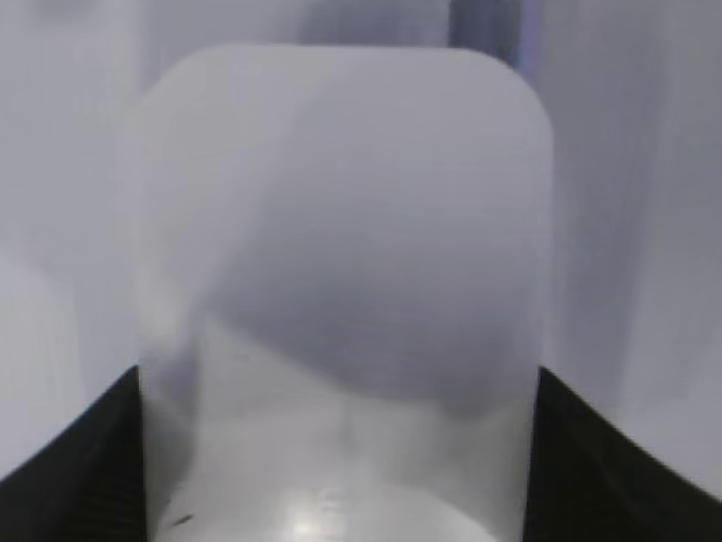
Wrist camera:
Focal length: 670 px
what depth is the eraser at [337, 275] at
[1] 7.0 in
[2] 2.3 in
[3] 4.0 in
[3]
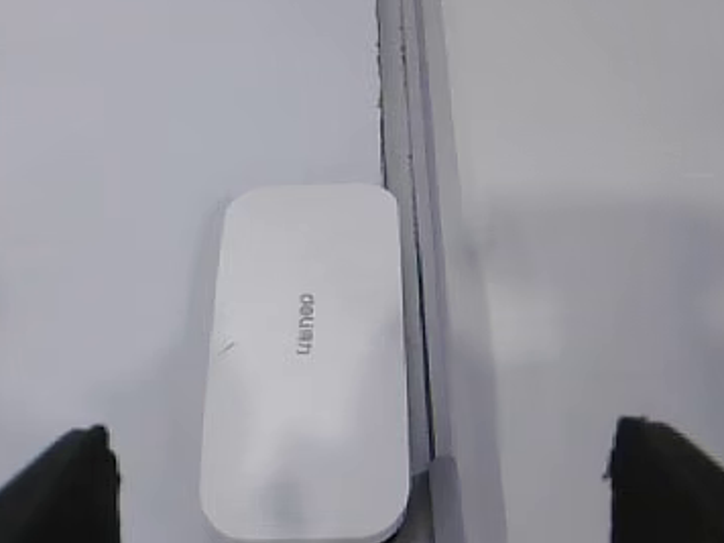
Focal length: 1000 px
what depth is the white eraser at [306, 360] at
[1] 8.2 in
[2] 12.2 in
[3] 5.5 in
[2]
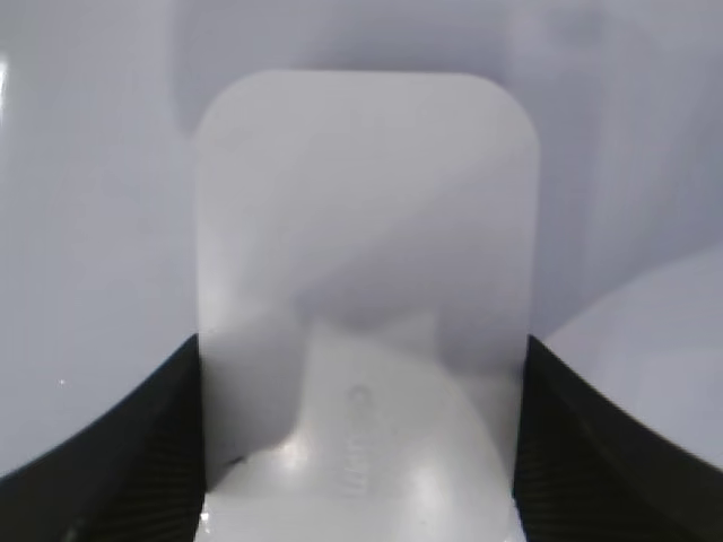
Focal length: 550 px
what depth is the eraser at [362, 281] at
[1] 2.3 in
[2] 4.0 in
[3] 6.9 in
[2]
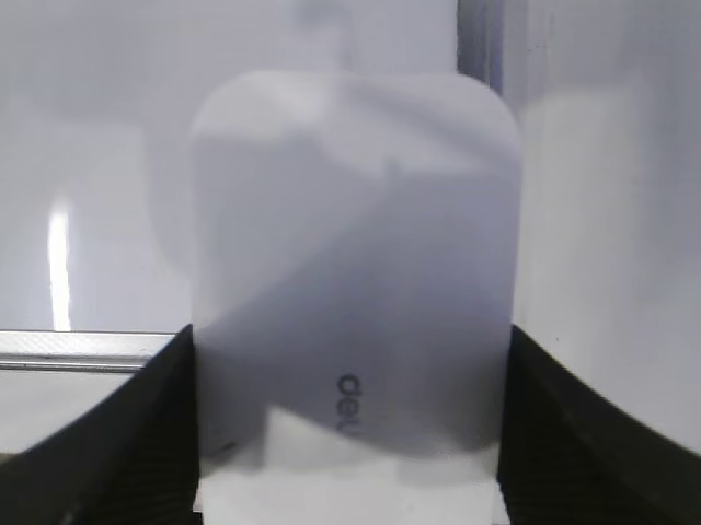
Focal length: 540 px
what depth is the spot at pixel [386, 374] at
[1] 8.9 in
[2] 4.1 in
[2]
